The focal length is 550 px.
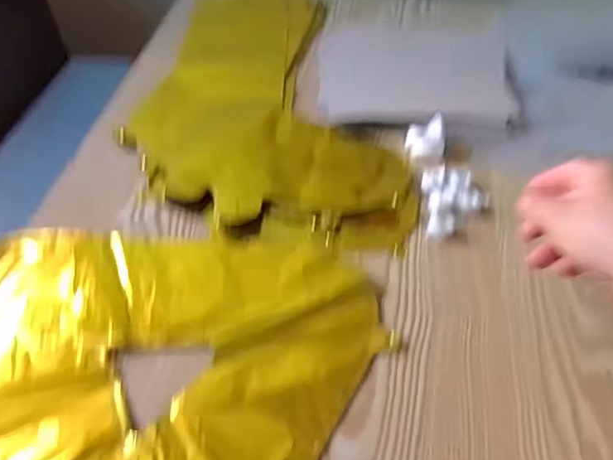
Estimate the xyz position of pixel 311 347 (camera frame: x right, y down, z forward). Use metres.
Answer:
(0.004, 0.084, 0.386)

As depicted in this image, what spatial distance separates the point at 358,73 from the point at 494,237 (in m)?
0.26

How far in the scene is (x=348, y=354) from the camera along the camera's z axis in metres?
0.38

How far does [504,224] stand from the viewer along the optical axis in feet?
1.54

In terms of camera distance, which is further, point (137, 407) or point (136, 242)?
point (136, 242)

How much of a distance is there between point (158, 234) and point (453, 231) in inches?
9.93

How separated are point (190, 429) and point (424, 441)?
0.486 feet

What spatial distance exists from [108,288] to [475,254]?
0.29 m

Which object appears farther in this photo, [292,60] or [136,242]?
[292,60]

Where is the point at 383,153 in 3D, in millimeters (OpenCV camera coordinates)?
(75, -74, 532)

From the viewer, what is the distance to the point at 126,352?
0.39 metres

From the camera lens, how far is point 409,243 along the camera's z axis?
45.6cm

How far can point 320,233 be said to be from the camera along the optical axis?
0.47m

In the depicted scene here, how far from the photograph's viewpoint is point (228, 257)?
17.75 inches

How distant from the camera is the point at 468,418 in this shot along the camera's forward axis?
1.152 feet

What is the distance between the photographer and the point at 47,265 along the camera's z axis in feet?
1.46

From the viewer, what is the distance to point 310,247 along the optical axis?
454 mm

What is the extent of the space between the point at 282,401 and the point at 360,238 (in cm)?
16.1

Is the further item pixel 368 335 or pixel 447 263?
pixel 447 263

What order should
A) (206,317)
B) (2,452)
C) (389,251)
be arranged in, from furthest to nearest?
1. (389,251)
2. (206,317)
3. (2,452)

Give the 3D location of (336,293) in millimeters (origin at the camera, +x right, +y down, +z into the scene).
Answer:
(23, 49, 418)

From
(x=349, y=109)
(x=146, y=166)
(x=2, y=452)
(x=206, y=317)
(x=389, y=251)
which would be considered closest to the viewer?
(x=2, y=452)

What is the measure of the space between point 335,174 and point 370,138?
0.222ft
